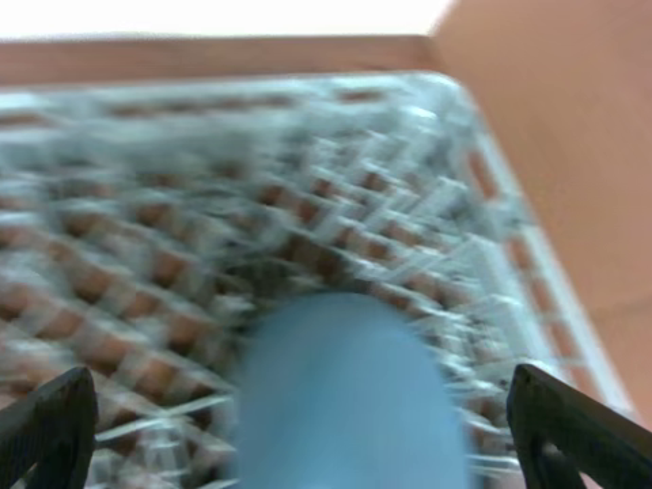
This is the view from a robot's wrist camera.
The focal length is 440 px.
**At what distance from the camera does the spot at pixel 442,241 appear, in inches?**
about 16.3 inches

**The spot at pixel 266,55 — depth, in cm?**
about 49.1 centimetres

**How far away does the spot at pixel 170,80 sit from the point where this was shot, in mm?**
about 432 millimetres

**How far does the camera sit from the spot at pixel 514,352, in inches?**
about 15.4 inches

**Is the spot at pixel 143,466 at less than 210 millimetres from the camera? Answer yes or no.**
no

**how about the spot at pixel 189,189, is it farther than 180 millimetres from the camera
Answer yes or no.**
yes

